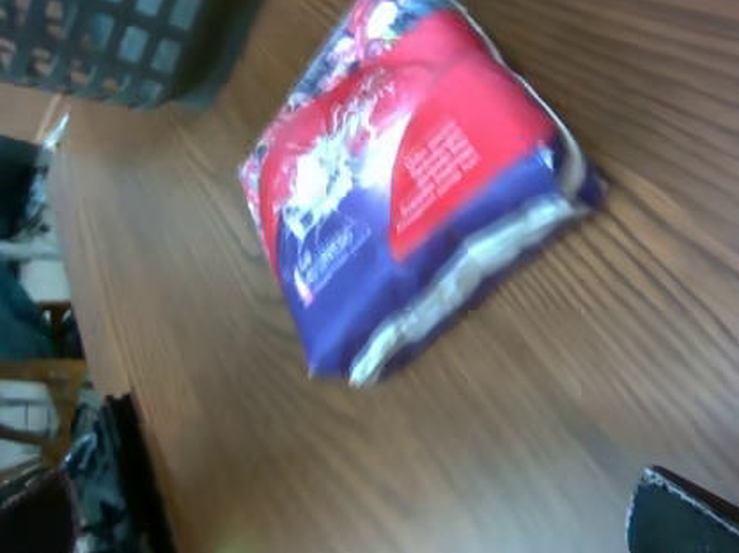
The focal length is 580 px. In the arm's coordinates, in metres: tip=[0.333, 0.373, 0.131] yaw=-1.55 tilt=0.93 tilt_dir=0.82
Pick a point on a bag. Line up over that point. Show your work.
Bag: pixel (415, 171)
Going straight down, the gripper lands at: (636, 439)
Error right in the picture ≈ -0.043 m
Error up in the picture ≈ 0.089 m
Picture right, in the arm's axes = (cos(yaw), sin(yaw)) = (cos(-1.55), sin(-1.55)) = (0.021, -1.000)
Picture up, in the arm's axes = (-sin(yaw), cos(yaw)) = (1.000, 0.021)
Move = error right × picture right + error up × picture up = -0.043 × (0.021, -1.000) + 0.089 × (1.000, 0.021) = (0.088, 0.045) m
New position = tip + move = (0.333, 0.373) + (0.088, 0.045) = (0.421, 0.418) m
Length of the move = √(0.088² + 0.045²) = 0.099 m
Already lined up (within 0.02 m)? 0.099 ≥ 0.02, so no
